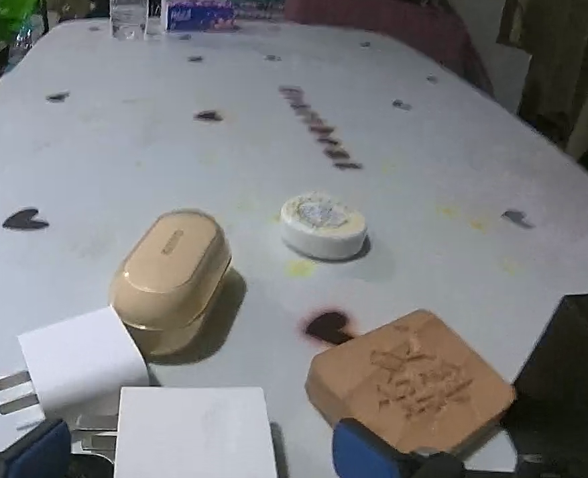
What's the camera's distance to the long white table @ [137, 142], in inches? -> 15.2 in
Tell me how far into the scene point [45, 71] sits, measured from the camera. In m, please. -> 0.548 m
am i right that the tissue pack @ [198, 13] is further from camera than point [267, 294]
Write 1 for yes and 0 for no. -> 1
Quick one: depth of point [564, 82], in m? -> 2.584 m
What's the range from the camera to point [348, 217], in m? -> 0.296 m
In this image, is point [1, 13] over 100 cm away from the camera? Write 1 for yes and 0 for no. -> 1
